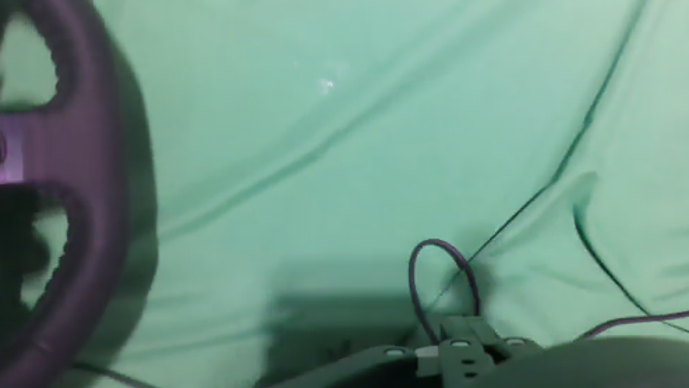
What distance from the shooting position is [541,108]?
1.388ft

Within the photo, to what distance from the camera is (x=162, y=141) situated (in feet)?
1.37

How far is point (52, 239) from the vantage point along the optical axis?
415 millimetres

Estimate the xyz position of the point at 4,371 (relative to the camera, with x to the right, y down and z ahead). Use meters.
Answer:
(-0.149, 0.078, 0.282)

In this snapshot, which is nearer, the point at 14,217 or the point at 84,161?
the point at 84,161

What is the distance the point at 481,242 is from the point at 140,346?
0.24m

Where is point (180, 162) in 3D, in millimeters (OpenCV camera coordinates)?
(-108, -21, 417)

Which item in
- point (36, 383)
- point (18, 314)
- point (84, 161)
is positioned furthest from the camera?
point (18, 314)

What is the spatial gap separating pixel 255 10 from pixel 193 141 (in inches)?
3.76

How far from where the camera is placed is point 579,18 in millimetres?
421

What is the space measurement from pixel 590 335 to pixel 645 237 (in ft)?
0.25

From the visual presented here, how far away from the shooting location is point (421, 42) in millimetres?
419

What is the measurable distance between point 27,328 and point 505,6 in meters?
0.34

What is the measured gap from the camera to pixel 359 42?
41.8 centimetres

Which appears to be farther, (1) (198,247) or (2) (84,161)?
(1) (198,247)

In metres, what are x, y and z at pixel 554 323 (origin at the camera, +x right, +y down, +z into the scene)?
(0.143, 0.088, 0.429)

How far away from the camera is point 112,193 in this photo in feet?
1.06

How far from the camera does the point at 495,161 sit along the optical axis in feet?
1.39

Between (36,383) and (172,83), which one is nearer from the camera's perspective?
(36,383)

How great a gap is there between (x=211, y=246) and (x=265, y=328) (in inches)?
2.60

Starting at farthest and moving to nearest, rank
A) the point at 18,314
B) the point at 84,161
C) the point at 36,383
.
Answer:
1. the point at 18,314
2. the point at 84,161
3. the point at 36,383

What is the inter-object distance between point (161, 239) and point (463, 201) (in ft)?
0.67

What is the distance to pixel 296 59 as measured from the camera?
417 mm
